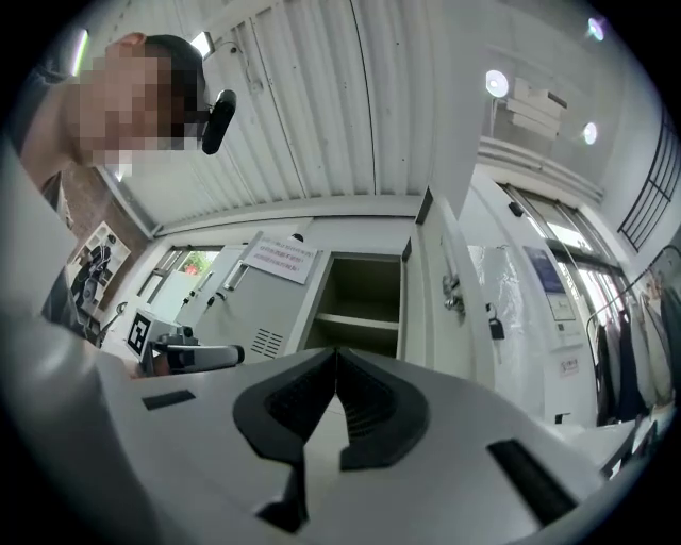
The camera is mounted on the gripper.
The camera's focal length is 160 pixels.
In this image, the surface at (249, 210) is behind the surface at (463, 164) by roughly 95 centimeters.
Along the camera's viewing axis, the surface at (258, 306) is 42 centimeters out.
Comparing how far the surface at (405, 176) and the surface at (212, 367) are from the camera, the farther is the surface at (405, 176).
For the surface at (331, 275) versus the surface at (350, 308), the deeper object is the surface at (350, 308).
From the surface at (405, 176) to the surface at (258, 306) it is 147 centimeters.
